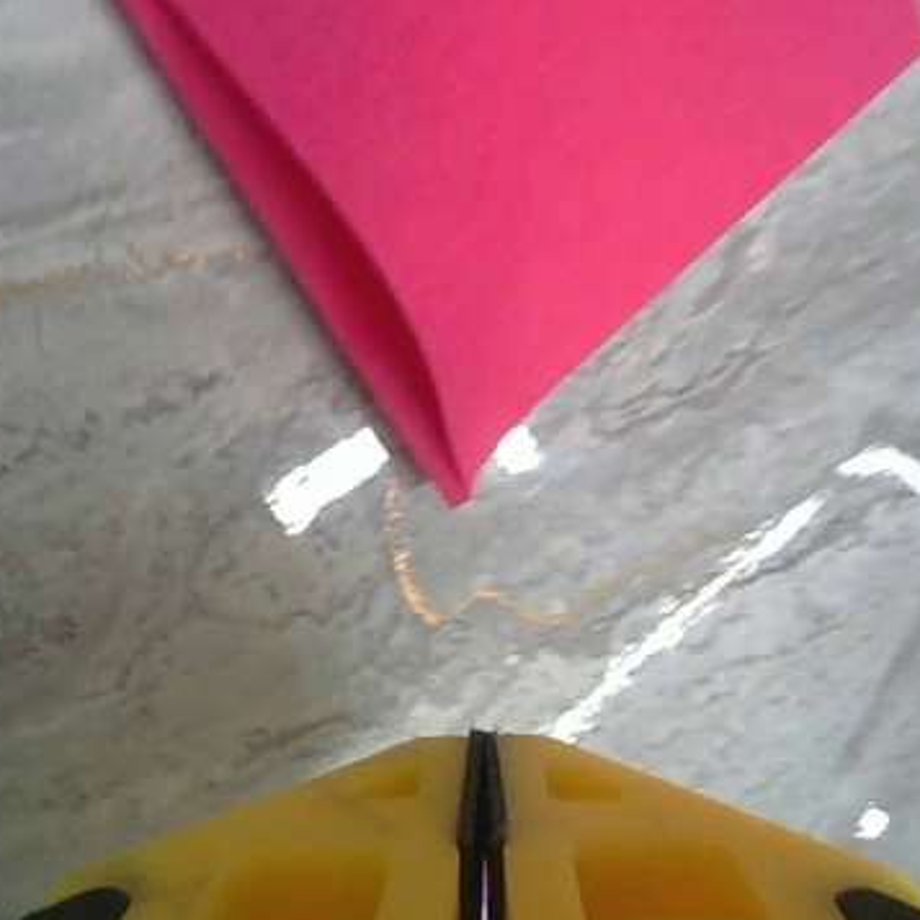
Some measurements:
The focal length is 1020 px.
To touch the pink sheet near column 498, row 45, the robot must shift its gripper 0.1 cm right, 6.1 cm up and 3.5 cm forward.
